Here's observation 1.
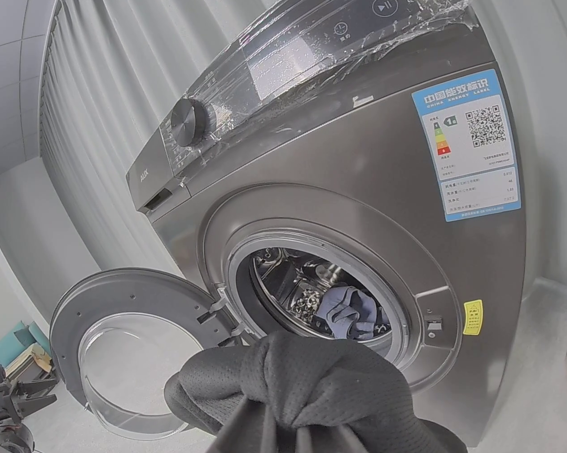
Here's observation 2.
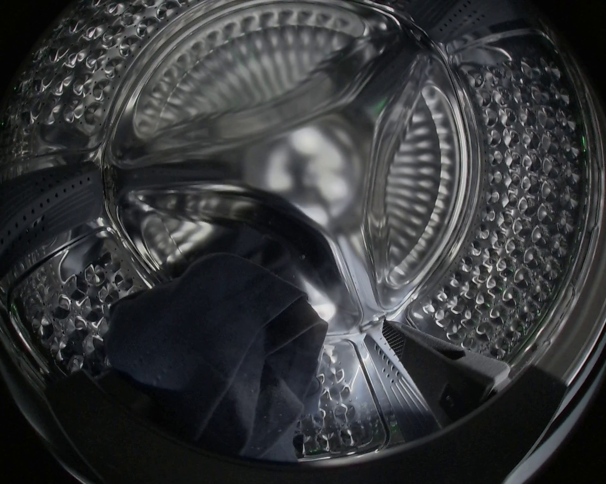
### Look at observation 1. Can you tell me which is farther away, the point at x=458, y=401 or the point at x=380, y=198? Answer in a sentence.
Between the point at x=458, y=401 and the point at x=380, y=198, the object deeper in the scene is the point at x=458, y=401.

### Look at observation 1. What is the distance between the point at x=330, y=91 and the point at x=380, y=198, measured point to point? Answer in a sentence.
The distance of the point at x=330, y=91 from the point at x=380, y=198 is about 0.103 m.

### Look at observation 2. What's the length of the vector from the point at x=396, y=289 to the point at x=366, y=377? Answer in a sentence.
The distance of the point at x=396, y=289 from the point at x=366, y=377 is about 0.131 m.

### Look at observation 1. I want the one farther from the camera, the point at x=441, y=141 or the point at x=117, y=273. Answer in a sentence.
Comparing the point at x=117, y=273 and the point at x=441, y=141, the more distant object is the point at x=117, y=273.

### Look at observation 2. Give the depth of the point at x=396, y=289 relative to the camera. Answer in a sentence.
From the lens, the point at x=396, y=289 is about 0.220 m away.

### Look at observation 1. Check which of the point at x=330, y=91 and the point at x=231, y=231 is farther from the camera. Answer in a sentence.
From the camera's viewpoint, the farther of the point at x=330, y=91 and the point at x=231, y=231 is the point at x=231, y=231.

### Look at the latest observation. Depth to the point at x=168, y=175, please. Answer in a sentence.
The distance from the camera to the point at x=168, y=175 comes out to 0.133 m.

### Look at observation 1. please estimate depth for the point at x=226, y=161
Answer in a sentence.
The point at x=226, y=161 lies at roughly 0.272 m from the camera.

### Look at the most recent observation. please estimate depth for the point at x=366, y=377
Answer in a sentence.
The distance from the camera to the point at x=366, y=377 comes out to 0.171 m.

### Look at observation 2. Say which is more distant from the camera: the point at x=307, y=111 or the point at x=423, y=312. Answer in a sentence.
Out of the point at x=307, y=111 and the point at x=423, y=312, the one further from the camera is the point at x=423, y=312.

